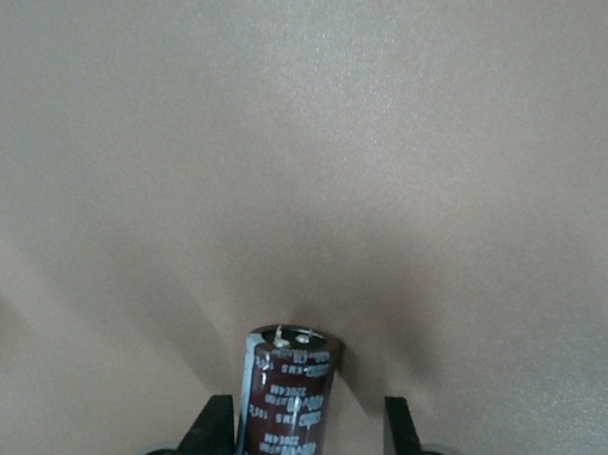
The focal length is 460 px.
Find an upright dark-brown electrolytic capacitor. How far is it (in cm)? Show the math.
Location: (288, 404)
Opposite edges: (241, 400), (325, 415)
Span in pixels = √((325 - 241)² + (415 - 400)²) = 85 px
True span ≈ 2.7 cm
Distance = focal length · true span / span in pixels = 460 · 2.7 / 85 = 14.6 cm
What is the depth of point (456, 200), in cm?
15.3
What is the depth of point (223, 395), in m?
0.165
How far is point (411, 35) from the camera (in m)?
0.148
